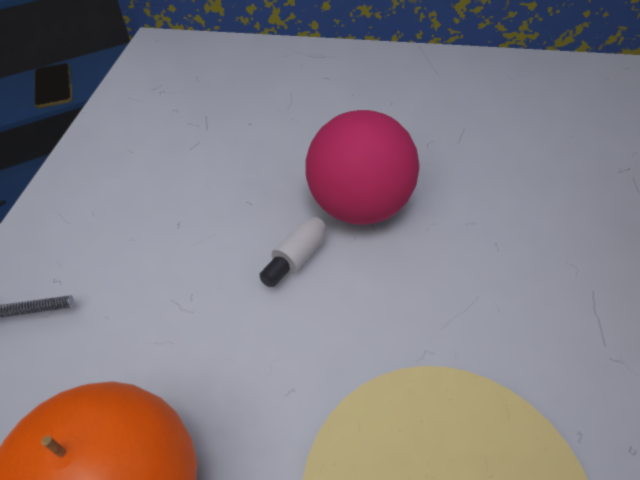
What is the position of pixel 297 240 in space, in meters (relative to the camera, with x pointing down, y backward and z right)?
(0.000, -0.245, -0.011)

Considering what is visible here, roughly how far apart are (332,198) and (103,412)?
0.436 ft

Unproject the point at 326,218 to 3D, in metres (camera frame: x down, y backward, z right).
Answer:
(-0.011, -0.274, 0.003)

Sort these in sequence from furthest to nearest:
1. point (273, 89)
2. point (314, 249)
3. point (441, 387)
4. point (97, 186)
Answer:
point (273, 89) → point (97, 186) → point (314, 249) → point (441, 387)

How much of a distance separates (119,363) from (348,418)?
0.101 m

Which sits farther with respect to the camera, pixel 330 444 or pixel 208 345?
pixel 208 345

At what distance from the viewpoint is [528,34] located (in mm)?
373

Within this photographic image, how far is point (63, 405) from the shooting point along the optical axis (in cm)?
15.4

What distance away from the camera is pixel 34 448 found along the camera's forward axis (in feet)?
0.472

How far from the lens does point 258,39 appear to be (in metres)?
0.395

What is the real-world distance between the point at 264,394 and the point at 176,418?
49 mm

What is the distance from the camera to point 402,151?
0.771 feet

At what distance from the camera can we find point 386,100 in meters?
0.342

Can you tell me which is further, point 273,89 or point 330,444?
point 273,89

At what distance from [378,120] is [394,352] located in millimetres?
105

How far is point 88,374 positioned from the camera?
0.218 m

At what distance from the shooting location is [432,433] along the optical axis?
0.197 meters
